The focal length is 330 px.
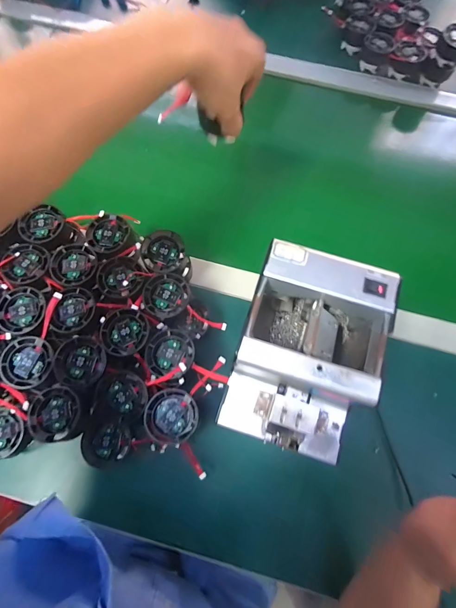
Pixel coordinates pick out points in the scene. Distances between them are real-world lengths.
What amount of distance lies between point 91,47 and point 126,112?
44 millimetres

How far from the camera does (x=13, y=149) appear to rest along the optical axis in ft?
0.620

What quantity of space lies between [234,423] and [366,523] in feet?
0.645

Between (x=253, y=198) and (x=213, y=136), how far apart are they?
1.171 feet

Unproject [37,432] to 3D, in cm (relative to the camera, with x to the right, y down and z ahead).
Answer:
(-18.5, 12.5, 31.8)

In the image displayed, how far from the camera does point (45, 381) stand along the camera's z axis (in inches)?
13.27

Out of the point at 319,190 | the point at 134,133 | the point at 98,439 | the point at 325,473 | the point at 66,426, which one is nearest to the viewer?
the point at 66,426

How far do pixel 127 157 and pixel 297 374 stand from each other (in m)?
0.535

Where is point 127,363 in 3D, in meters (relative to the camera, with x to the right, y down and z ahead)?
(-0.115, 0.068, 0.373)

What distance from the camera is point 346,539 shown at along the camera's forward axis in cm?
36.1

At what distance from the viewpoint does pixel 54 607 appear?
0.195m

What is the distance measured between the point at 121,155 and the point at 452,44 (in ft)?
1.888

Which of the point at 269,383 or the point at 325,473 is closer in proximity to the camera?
the point at 269,383

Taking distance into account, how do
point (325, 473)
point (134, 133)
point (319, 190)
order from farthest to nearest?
point (319, 190) > point (134, 133) > point (325, 473)

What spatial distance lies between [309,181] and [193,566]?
27.76 inches

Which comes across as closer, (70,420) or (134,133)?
(70,420)

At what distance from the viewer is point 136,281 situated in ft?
1.220

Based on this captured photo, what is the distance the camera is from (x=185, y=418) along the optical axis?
32.9 cm

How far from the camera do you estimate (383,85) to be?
58.1 cm

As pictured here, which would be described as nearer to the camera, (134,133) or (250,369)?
(250,369)

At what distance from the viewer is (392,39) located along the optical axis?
1.851 feet

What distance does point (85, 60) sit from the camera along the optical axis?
0.643 ft

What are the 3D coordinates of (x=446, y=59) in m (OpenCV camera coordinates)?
(0.367, -0.410, 0.547)
